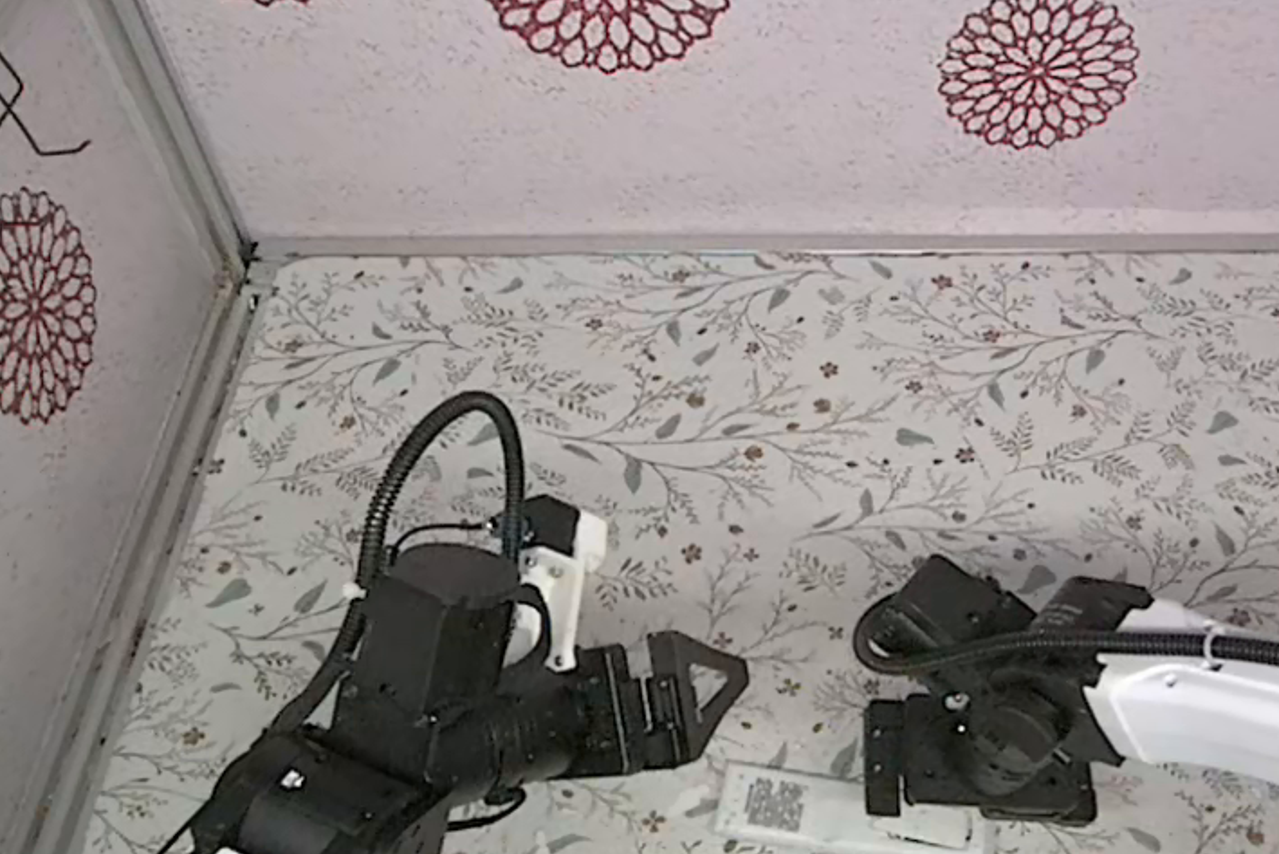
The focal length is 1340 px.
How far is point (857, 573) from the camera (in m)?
1.023
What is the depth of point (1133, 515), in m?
1.052
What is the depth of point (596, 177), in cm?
121.1
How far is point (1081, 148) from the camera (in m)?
1.216
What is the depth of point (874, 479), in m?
1.077
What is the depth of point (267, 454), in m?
1.091
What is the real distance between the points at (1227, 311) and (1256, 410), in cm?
11.1
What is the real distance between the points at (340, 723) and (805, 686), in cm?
42.2
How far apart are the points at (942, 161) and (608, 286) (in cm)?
32.4
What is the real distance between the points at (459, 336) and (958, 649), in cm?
63.8
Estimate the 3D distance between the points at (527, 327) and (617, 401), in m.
0.118
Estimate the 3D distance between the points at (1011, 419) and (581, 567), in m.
0.494
